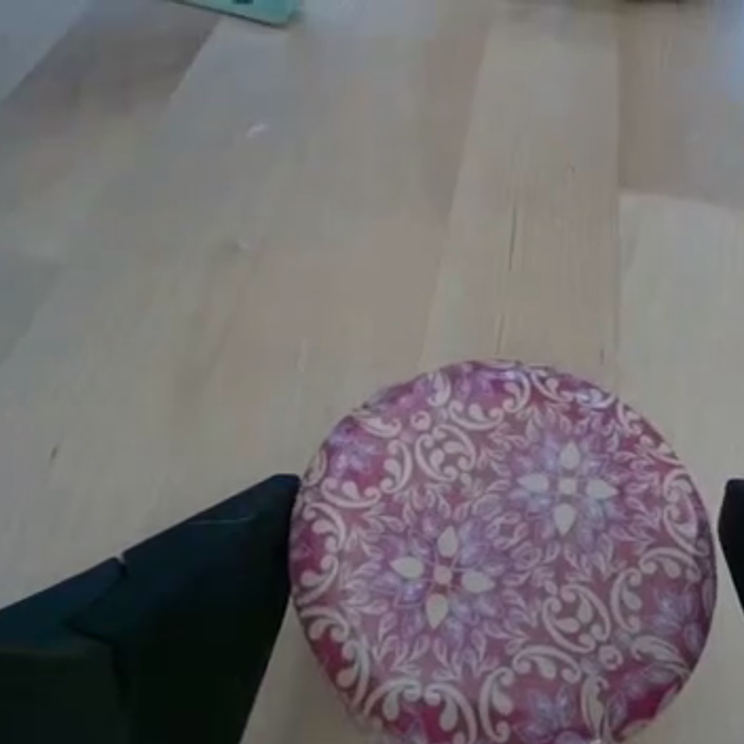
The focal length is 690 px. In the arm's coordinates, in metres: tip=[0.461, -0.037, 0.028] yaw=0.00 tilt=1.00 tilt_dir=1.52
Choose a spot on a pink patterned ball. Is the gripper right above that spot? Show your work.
Pink patterned ball: at (499, 554)
Where the gripper would land: (509, 506)
Offset right in the image ≈ -0.004 m
Offset up in the image ≈ -0.013 m
Image right, in the arm's axes = (cos(yaw), sin(yaw)) = (cos(0.00), sin(0.00)) = (1.000, 0.000)
Image up, in the arm's axes = (-sin(yaw), cos(yaw)) = (0.000, 1.000)
Move = offset right * image right + offset up * image up = -0.004 * (1.000, 0.000) + (-0.013) * (0.000, 1.000) = (-0.004, -0.013) m
New position = tip + move = (0.461, -0.037) + (-0.004, -0.013) = (0.457, -0.050) m
Length of the move = sqrt((-0.004)^2 + (-0.013)^2) = 0.014 m
Lined up (within 0.02 m)? 0.014 < 0.02, so yes
